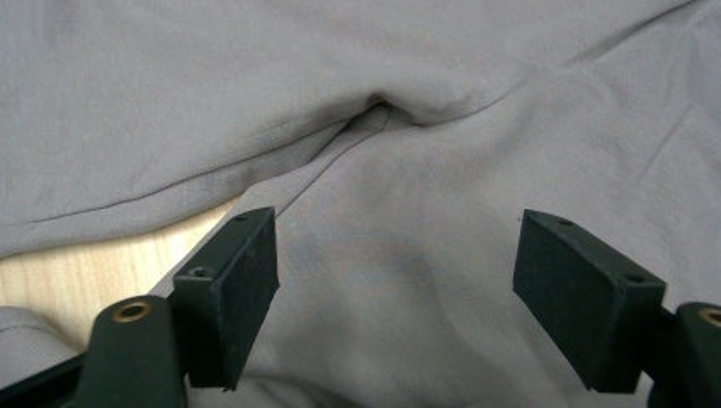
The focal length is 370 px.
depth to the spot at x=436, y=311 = 5.1 inches.
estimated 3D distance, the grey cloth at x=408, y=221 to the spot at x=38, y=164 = 6.0 inches.
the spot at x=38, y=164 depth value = 5.9 inches.
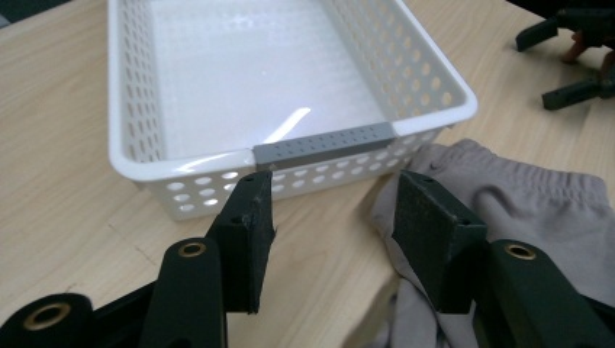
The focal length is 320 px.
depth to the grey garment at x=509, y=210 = 7.1 inches.
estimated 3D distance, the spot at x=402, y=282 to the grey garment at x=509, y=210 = 3.0 inches.
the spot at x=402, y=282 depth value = 7.8 inches.
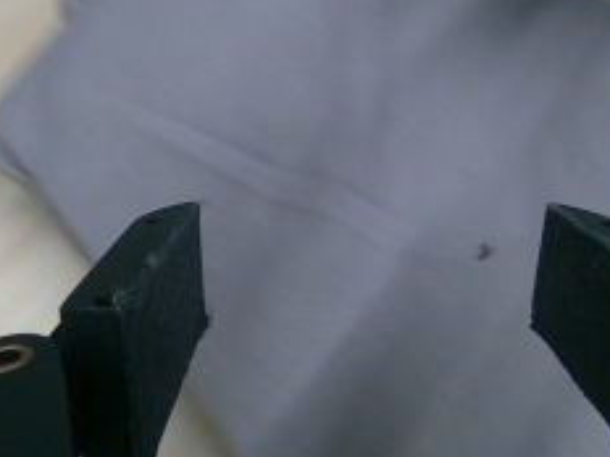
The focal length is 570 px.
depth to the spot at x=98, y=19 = 8.0 inches.
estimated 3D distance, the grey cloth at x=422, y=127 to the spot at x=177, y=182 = 3.4 inches.
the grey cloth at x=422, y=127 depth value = 7.9 inches.
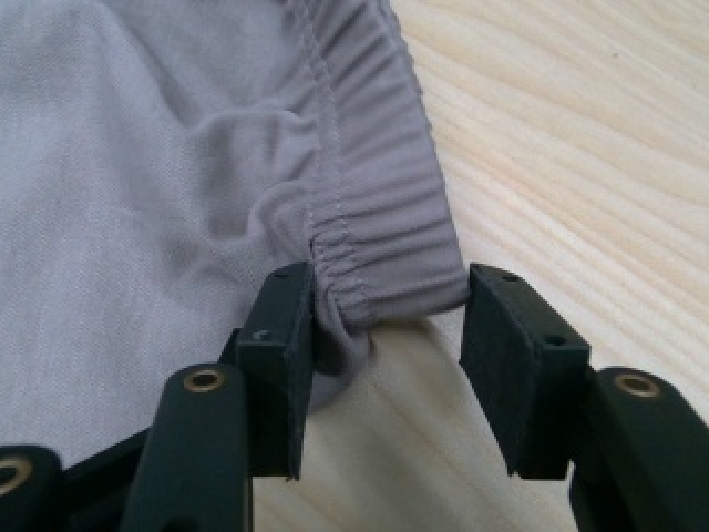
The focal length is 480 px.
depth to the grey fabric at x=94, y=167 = 4.0 inches.
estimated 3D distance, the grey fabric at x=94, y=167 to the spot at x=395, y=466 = 3.6 inches.
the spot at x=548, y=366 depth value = 2.6 inches.
